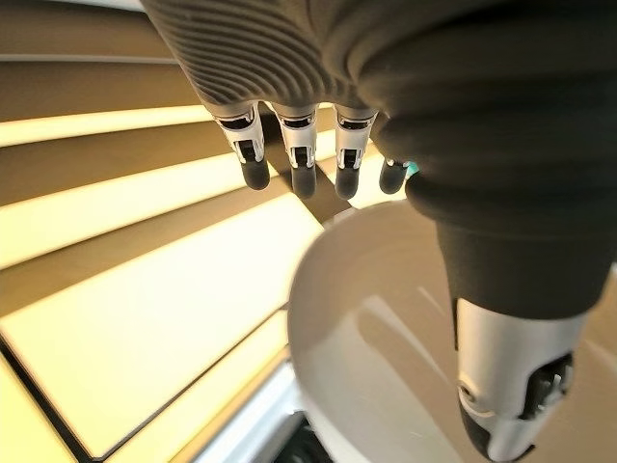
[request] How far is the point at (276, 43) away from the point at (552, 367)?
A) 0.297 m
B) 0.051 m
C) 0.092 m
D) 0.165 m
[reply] C)
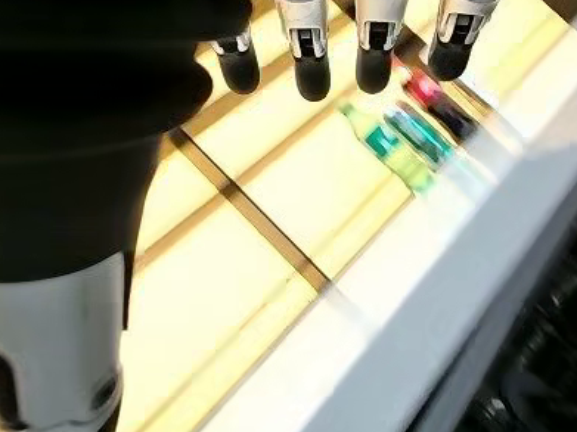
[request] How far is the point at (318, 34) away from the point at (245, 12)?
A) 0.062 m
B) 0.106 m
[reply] B)
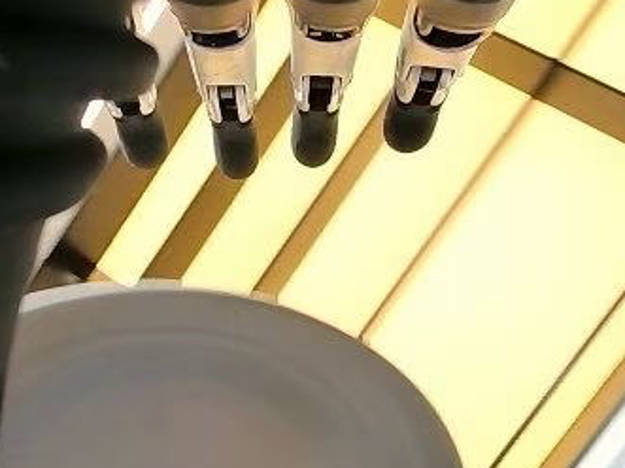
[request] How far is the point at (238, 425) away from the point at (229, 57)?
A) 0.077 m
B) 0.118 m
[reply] B)
